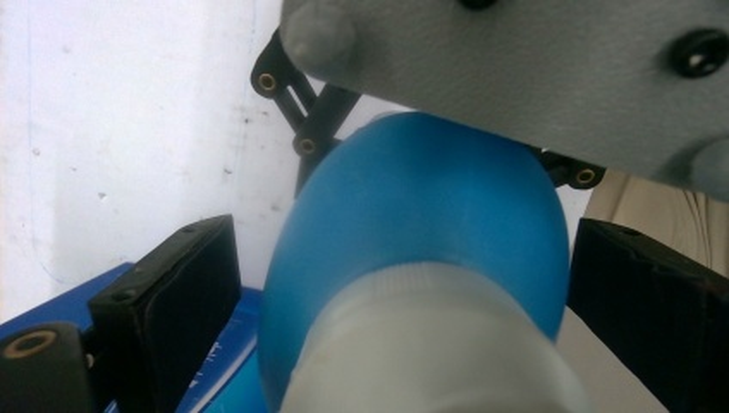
The camera sees the spot at (124, 155) at a depth of 12.4 inches.
The estimated depth of the spot at (356, 116) from the camera is 12.0 inches.
Seen from the camera, the spot at (69, 93) lies at a depth of 12.0 inches.
Judging by eye, the spot at (136, 166) is 12.5 inches from the camera.
The estimated depth of the spot at (257, 195) from the camera is 12.6 inches.
The spot at (251, 329) appears at a camera distance of 11.6 inches.
The camera's distance to the spot at (23, 345) comes out to 2.8 inches.
